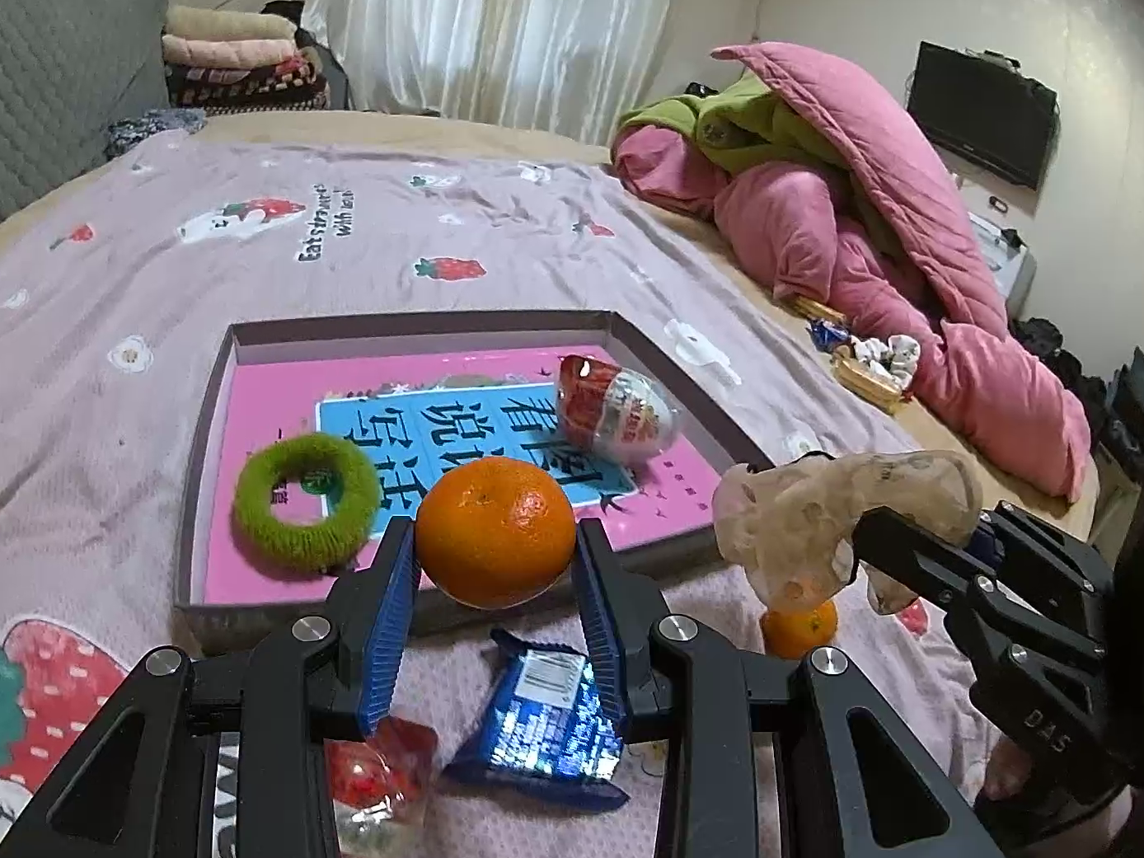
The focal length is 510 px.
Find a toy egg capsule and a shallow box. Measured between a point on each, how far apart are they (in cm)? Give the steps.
Toy egg capsule: pixel (616, 408), depth ≈ 26.7 cm
Shallow box: pixel (213, 412), depth ≈ 25.5 cm
Offset in the image plane ≈ 22.4 cm
Depth offset = 26.7 - 25.5 = 1.2 cm
Distance = √(offset in the image plane² + depth offset²) = √(22.4² + 1.2²) = 22.4 cm
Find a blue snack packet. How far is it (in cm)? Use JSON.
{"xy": [542, 725], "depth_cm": 15.2}
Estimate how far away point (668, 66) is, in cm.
257.7
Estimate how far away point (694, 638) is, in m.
0.074
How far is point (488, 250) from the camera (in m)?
0.566
